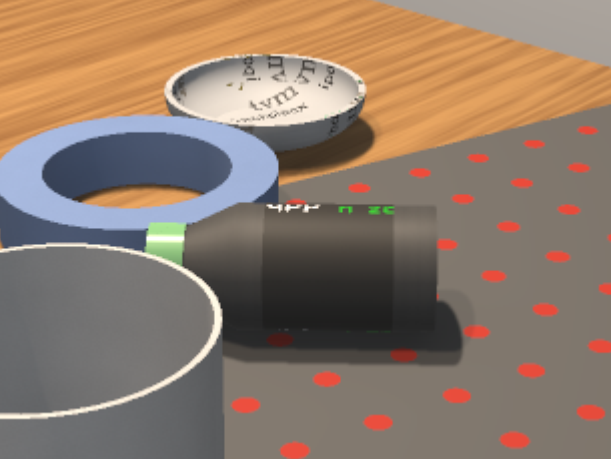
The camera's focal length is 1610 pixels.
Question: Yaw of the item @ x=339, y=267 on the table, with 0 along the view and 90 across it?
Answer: 88 degrees.

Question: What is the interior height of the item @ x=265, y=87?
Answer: 0.02 m.

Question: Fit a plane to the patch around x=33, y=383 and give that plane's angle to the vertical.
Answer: 0 degrees.

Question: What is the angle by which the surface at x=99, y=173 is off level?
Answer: 90 degrees.

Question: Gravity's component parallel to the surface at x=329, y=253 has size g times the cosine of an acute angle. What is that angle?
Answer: 40 degrees.

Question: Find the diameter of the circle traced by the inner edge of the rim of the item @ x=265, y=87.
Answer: 0.09 m.

